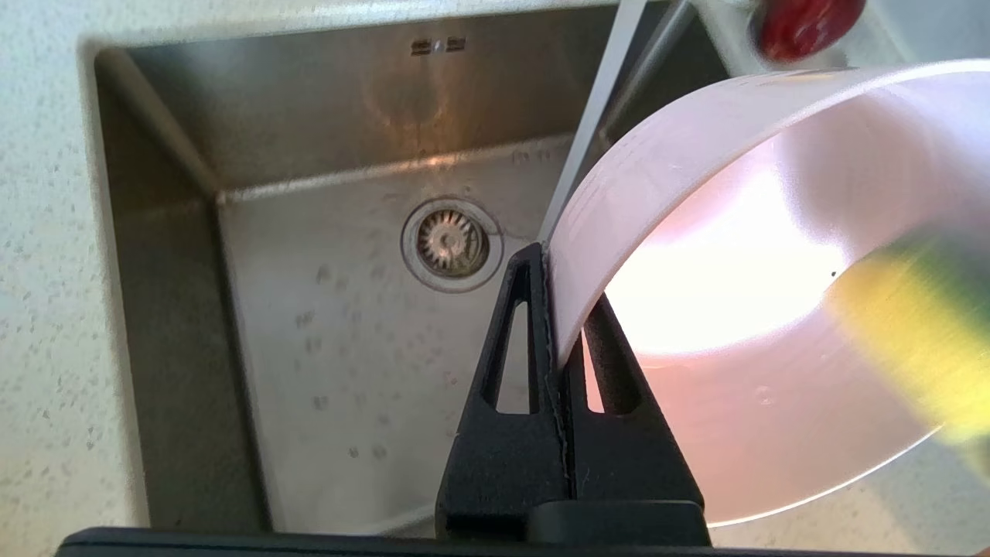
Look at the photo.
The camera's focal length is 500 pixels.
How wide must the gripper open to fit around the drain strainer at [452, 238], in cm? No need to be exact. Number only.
12

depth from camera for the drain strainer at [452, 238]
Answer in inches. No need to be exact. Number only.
23

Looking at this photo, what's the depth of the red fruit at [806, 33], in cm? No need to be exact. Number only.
44

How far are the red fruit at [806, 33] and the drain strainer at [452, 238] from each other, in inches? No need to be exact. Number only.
15

